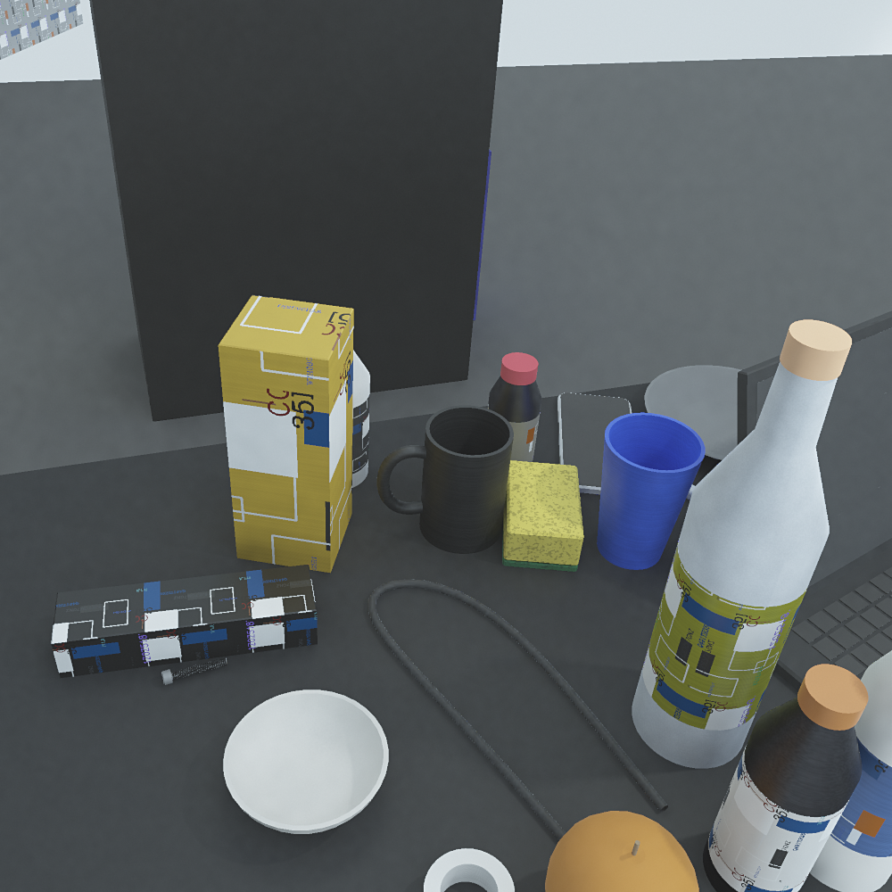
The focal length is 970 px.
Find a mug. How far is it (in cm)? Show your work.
Pixel: (458, 480)
Edge pixels: (433, 545), (452, 407)
Apparent span = √((452 - 433)² + (545 - 407)²) = 139 px
Physical span ≈ 11.2 cm
Depth = focal length · physical span / apparent span = 970 · 11.2 / 139 = 78.2 cm
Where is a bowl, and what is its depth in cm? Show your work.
Pixel: (305, 761)
Edge pixels: (233, 797), (379, 724)
Apparent span = √((379 - 233)² + (797 - 724)²) = 163 px
Physical span ≈ 9.6 cm
Depth = focal length · physical span / apparent span = 970 · 9.6 / 163 = 57.1 cm
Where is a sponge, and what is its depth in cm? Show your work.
Pixel: (542, 516)
Edge pixels: (503, 512), (581, 519)
Apparent span = √((581 - 503)² + (519 - 512)²) = 78 px
Physical span ≈ 6.1 cm
Depth = focal length · physical span / apparent span = 970 · 6.1 / 78 = 75.9 cm
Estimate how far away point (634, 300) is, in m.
3.127
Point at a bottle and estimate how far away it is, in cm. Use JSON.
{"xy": [788, 787], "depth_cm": 48.3}
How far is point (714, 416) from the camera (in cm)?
94.2
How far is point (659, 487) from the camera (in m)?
0.704
